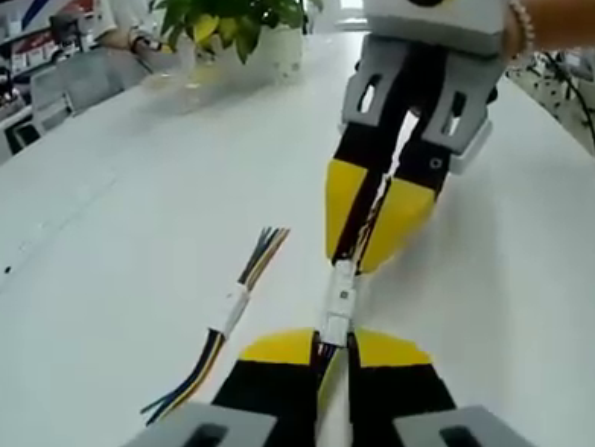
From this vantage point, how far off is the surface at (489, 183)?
242mm
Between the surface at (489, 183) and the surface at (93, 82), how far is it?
2869mm
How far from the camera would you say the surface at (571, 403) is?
91mm
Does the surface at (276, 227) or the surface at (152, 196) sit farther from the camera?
the surface at (152, 196)
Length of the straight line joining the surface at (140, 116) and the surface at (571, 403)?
746mm
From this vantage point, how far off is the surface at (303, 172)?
301mm
